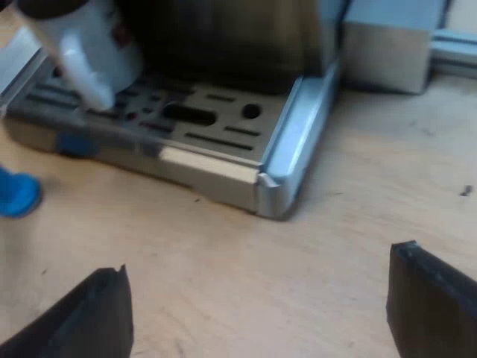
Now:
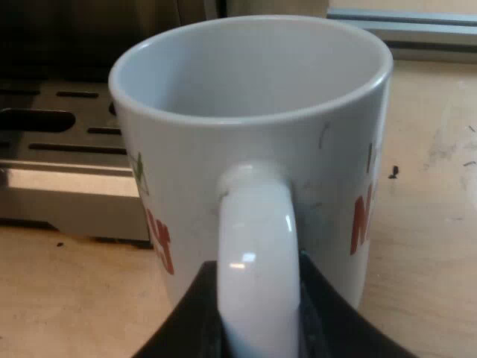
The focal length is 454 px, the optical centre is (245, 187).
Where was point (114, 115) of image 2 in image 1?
[245, 117]
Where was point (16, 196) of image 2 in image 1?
[174, 167]
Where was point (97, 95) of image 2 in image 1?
[234, 99]
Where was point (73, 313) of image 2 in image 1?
[202, 250]
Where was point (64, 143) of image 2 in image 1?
[208, 135]
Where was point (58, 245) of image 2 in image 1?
[196, 200]
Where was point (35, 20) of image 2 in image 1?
[196, 37]
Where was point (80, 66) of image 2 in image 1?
[224, 72]
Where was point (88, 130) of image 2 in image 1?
[225, 128]
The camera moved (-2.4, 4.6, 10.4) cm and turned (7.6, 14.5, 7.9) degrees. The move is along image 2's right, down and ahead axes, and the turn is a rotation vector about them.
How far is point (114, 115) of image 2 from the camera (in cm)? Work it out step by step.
Same point in image 1: (245, 117)
Lens distortion: small
Corrected for the turn = (245, 117) rotated by (-7.6, -14.5, -7.9) degrees = (123, 185)
Disparity in y = 185 - 115 = 70 px
Pixels from centre = 185 - 187 = -2 px
Depth = (focal length × move down - pixels from centre × move ahead) / disparity = (454 × 4.6 - (-2) × 10.4) / 70 = (2088.4 - (-20.8)) / 70 = 2109.2 / 70 = 30.1 cm
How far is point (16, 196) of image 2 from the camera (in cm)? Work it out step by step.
Same point in image 1: (174, 167)
Lens distortion: small
Corrected for the turn = (174, 167) rotated by (-7.6, -14.5, -7.9) degrees = (50, 247)
Disparity in y = 247 - 196 = 51 px
Pixels from centre = 247 - 187 = 60 px
Depth = (focal length × move down - pixels from centre × move ahead) / disparity = (454 × 4.6 - 60 × 10.4) / 51 = (2088.4 - 624) / 51 = 1464.4 / 51 = 28.7 cm
